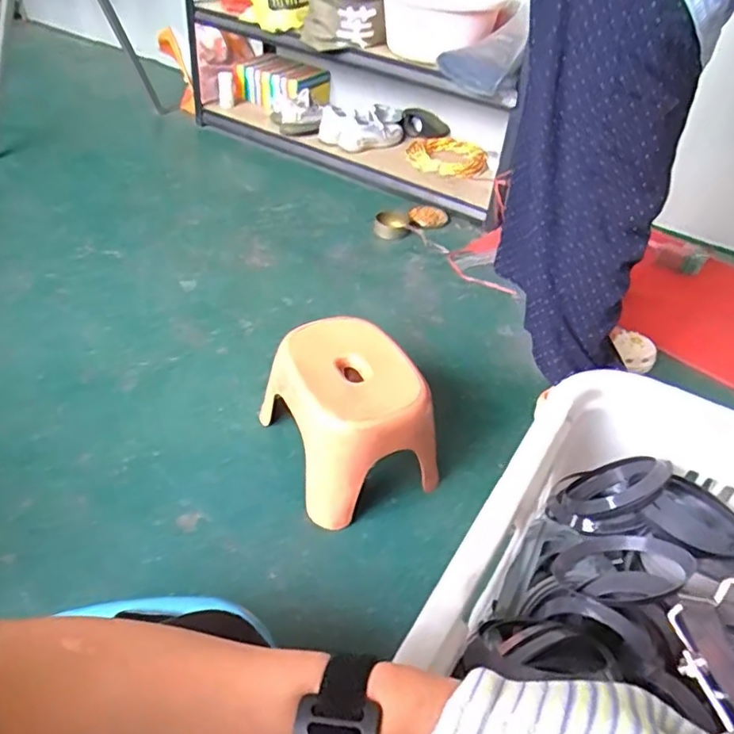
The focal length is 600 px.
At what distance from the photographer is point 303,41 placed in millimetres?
1863

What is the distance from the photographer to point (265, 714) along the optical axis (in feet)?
0.833

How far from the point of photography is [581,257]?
91.9 centimetres

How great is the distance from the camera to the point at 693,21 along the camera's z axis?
0.730 metres

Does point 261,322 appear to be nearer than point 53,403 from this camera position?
No

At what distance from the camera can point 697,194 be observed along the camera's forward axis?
154.4cm

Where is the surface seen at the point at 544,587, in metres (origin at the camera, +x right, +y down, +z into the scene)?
(0.159, 0.198, 0.537)

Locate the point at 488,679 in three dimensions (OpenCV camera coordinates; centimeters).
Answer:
(5.1, 13.2, 25.2)

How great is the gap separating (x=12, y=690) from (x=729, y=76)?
1.690m

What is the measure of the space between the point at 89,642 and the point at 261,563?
0.640 metres

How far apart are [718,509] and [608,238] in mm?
445

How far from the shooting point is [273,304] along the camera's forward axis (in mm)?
1356

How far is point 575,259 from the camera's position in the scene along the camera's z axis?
927 millimetres

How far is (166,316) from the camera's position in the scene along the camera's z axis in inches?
50.71

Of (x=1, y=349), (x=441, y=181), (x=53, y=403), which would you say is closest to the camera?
(x=53, y=403)

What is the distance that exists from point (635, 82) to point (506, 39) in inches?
35.65

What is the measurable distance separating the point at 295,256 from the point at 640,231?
909 millimetres

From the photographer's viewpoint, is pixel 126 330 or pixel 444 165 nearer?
pixel 126 330

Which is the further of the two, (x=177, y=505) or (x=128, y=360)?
(x=128, y=360)

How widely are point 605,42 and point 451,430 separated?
0.644 metres

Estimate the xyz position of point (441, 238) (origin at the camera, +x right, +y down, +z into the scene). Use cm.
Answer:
(21.3, -36.4, 169.9)

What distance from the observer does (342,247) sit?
5.250 ft

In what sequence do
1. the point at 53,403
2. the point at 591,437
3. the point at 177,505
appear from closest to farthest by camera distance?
the point at 591,437 → the point at 177,505 → the point at 53,403
